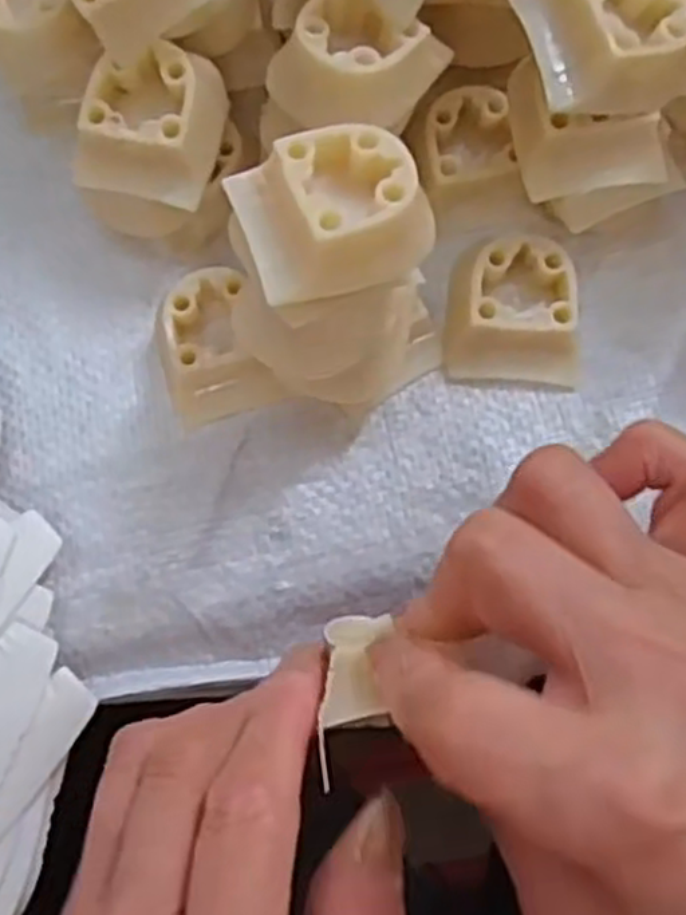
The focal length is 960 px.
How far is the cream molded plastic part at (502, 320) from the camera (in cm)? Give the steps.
Opposite edges: (510, 234), (510, 381)
True span: about 4.3 cm
Apparent span = 381 - 234 = 147 px
Depth = focal length * true span / apparent span = 960 * 4.3 / 147 = 28.1 cm
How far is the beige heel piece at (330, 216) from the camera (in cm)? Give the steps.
Opposite edges: (247, 241), (419, 180)
True span: about 4.2 cm
Apparent span = sqrt((419 - 247)^2 + (241 - 180)^2) = 182 px
Depth = focal length * true span / apparent span = 960 * 4.2 / 182 = 22.2 cm
